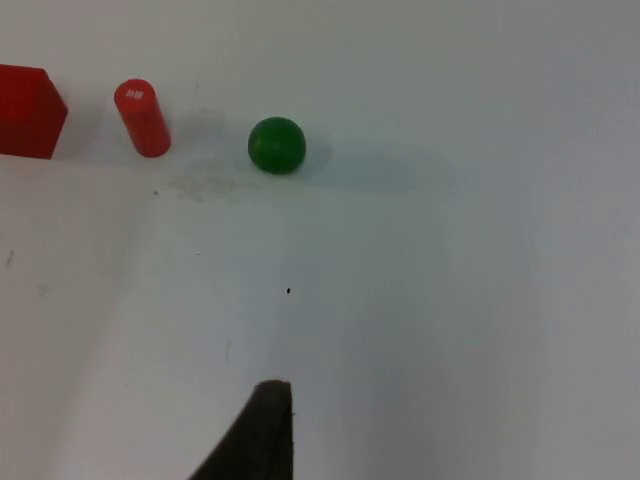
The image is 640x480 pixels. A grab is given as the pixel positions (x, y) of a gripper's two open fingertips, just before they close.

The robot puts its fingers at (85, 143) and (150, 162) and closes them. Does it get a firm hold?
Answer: No

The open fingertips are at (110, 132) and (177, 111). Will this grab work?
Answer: Yes

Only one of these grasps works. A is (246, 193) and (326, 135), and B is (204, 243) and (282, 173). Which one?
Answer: A

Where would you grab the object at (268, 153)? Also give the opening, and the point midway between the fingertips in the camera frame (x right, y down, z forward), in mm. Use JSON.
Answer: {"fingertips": [[226, 159], [325, 145]], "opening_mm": 78, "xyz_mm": [-33, -82, 476]}

